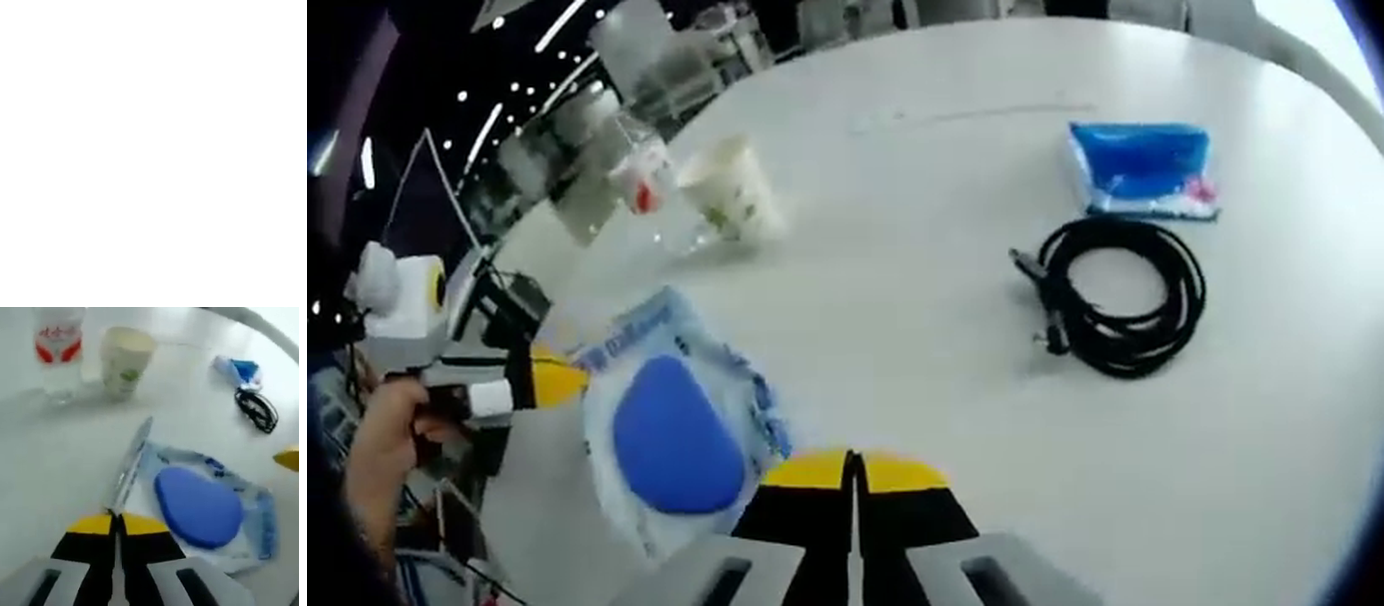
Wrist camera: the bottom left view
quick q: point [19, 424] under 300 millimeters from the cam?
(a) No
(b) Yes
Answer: b
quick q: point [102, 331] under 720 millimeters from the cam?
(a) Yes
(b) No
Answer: a
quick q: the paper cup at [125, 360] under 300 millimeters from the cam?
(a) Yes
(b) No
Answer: a
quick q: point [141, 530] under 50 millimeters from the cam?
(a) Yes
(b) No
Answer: b
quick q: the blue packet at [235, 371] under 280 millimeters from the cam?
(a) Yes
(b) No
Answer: b
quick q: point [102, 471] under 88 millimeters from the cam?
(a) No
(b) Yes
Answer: a
